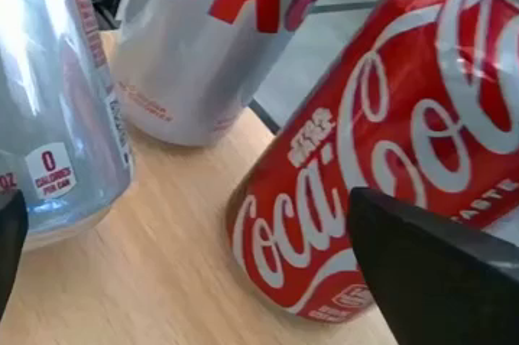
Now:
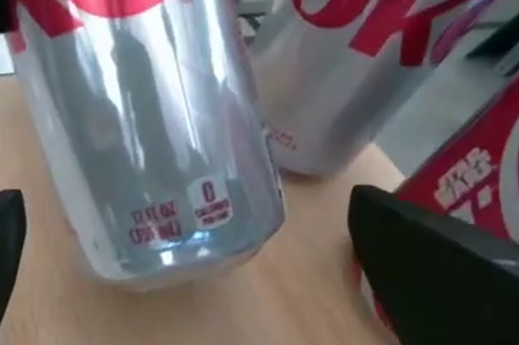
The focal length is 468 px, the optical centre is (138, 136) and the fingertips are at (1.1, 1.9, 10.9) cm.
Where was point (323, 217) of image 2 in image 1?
[199, 185]
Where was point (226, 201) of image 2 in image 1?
[67, 169]
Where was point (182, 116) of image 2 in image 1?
[20, 81]
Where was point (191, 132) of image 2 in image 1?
[29, 98]
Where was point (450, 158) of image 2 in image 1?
[301, 119]
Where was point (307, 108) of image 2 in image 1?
[177, 78]
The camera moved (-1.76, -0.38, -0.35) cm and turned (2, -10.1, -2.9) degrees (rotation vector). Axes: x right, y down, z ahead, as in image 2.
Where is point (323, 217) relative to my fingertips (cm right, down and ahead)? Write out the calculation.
Match in image 1: (199, 185)
Lens distortion: small
With the camera's turn undone = (199, 185) rotated by (-2, 10.1, 2.9) degrees = (283, 209)
Parallax in x = 283 - 323 = -40 px
Pixels from centre = 283 - 138 = 145 px
Depth = (focal length × move right - pixels from centre × move ahead) / parallax = (468 × (-1.76) - 145 × (-0.35)) / (-40) = (-823.68 - (-50.75)) / (-40) = -772.93 / (-40) = 19.3 cm
Right of the camera = (x - centre x) × depth / focal length = (323 - 138) × 19.3 / 468 = 7.6 cm
Down from the camera = (y - centre y) × depth / focal length = (217 - 136) × 19.3 / 468 = 3.3 cm
From the fingertips = (right, down, depth) - fingertips = (7.6, 3.3, 19.3) - (1.1, 1.9, 10.9) = (6.5, 1.4, 8.4) cm
Would closing now pinch that exact spot? no
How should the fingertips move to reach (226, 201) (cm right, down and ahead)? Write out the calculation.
Match in image 1: (67, 169)
Lens distortion: small
With the camera's turn undone = (67, 169) rotated by (-2, 10.1, 2.9) degrees = (148, 184)
Parallax in x = 148 - 226 = -78 px
Pixels from centre = 148 - 138 = 10 px
Depth = (focal length × move right - pixels from centre × move ahead) / parallax = (468 × (-1.76) - 10 × (-0.35)) / (-78) = (-823.68 - (-3.5)) / (-78) = -820.18 / (-78) = 10.5 cm
Right of the camera = (x - centre x) × depth / focal length = (226 - 138) × 10.5 / 468 = 2.0 cm
Down from the camera = (y - centre y) × depth / focal length = (201 - 136) × 10.5 / 468 = 1.5 cm
From the fingertips = (right, down, depth) - fingertips = (2.0, 1.5, 10.5) - (1.1, 1.9, 10.9) = (0.9, -0.4, -0.4) cm
Would closing now pinch that exact spot? yes
